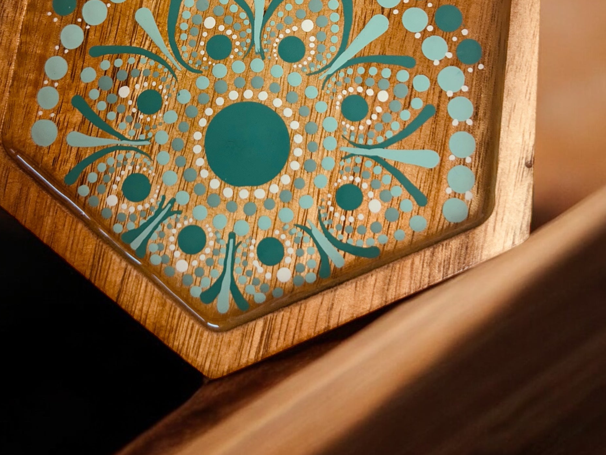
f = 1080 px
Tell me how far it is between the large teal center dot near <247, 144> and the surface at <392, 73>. I get 3.4 cm.
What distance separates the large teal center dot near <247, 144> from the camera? That's 22.6 cm.
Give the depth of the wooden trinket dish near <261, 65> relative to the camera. 22.7 cm.
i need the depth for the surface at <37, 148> 22.7 cm from the camera.
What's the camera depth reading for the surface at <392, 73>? 22.4 cm, roughly.
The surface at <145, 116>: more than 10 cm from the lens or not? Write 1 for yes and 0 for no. 1
